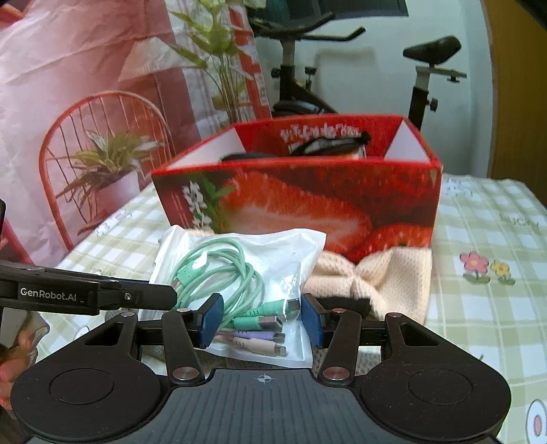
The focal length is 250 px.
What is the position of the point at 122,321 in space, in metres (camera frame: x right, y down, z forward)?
(-0.051, 0.030, 0.080)

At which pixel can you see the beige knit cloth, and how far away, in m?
(376, 277), 0.213 m

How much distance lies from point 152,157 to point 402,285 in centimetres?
71.6

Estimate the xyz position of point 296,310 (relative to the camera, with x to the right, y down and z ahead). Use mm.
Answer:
(20, 41, 142)

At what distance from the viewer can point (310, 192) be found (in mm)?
217

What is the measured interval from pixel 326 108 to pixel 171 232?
1021 mm

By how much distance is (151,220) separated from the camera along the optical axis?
1.548 ft

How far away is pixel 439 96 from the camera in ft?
2.719

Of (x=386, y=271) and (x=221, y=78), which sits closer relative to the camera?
(x=386, y=271)

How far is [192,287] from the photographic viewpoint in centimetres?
18.1

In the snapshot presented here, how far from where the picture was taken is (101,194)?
0.576 metres

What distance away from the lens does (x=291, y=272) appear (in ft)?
0.533

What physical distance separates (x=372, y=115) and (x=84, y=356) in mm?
427

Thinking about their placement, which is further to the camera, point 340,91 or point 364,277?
point 340,91

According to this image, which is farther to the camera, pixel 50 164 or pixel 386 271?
pixel 50 164

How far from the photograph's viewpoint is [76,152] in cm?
48.8

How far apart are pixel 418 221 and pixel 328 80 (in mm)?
1250

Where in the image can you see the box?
[328,143]

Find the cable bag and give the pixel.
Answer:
(245,270)

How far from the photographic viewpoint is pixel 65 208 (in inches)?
19.67
